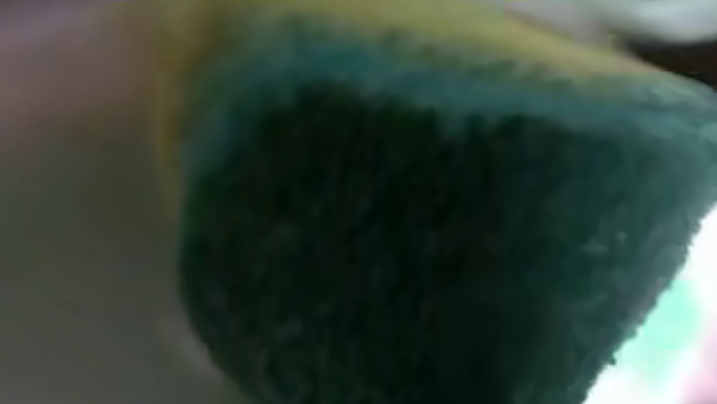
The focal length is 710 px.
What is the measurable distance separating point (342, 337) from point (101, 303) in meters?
0.026

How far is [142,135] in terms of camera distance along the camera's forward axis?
8.1 cm

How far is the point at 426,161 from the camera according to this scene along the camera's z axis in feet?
0.260

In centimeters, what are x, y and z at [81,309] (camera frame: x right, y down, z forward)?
(-2.9, 1.1, 7.7)

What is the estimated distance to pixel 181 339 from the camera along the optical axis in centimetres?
8.5

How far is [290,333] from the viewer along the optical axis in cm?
8.4

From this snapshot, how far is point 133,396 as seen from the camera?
81 millimetres

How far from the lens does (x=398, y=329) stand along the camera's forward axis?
7.9cm

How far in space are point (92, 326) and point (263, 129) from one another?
0.094 feet

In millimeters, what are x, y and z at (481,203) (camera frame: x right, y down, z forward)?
(14, 0, 77)

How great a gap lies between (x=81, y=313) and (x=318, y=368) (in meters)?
0.026

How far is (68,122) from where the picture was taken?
3.02 inches

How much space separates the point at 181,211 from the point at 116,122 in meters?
0.012

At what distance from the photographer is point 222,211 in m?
0.084

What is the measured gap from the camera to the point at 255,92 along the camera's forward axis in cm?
8.5

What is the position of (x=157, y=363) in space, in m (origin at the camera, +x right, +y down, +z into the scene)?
(-0.023, 0.019, 0.083)

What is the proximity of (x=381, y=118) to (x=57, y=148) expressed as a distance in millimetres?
34

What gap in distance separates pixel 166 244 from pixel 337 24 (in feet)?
0.106
